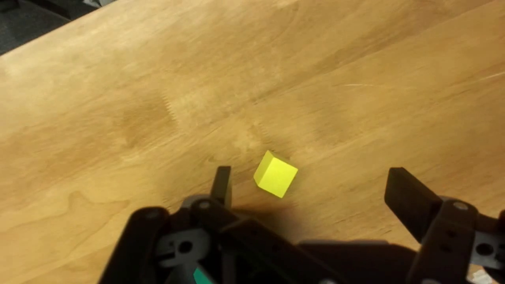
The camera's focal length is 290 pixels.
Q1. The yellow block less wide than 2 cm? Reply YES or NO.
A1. NO

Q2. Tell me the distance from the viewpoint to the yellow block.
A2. The yellow block sits about 29 cm away.

